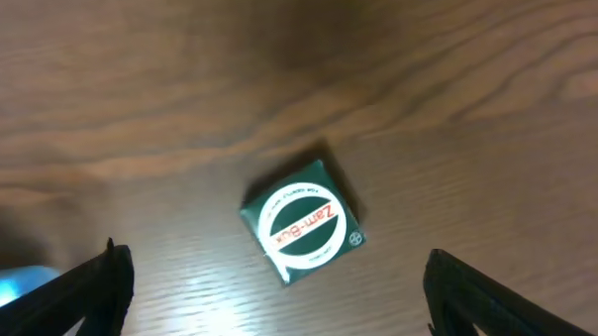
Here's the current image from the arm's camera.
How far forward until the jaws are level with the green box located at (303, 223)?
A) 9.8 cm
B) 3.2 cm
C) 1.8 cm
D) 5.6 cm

A

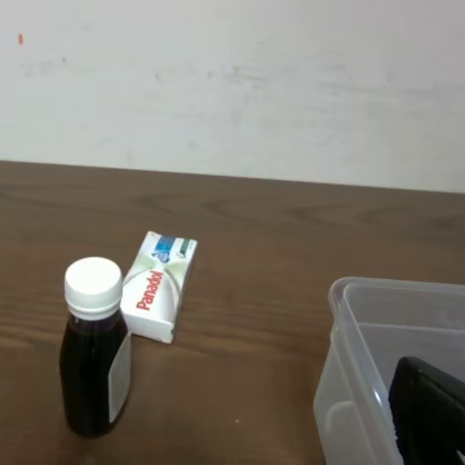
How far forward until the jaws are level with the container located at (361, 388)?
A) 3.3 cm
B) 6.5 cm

B

